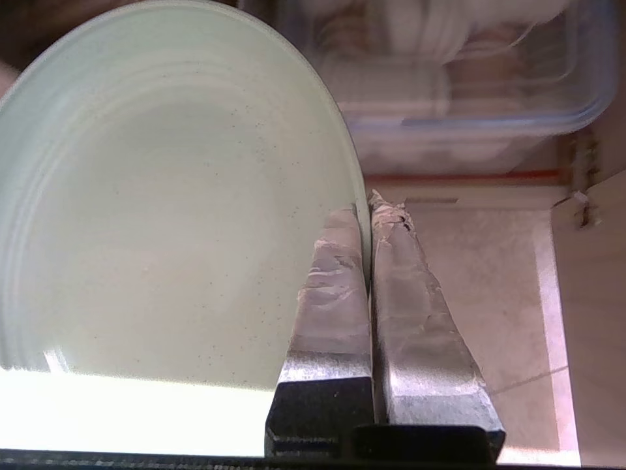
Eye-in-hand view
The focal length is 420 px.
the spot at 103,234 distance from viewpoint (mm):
193
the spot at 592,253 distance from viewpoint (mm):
457
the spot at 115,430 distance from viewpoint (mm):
174
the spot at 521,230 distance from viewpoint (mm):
639
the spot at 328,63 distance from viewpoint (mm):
421
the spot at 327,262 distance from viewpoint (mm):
108
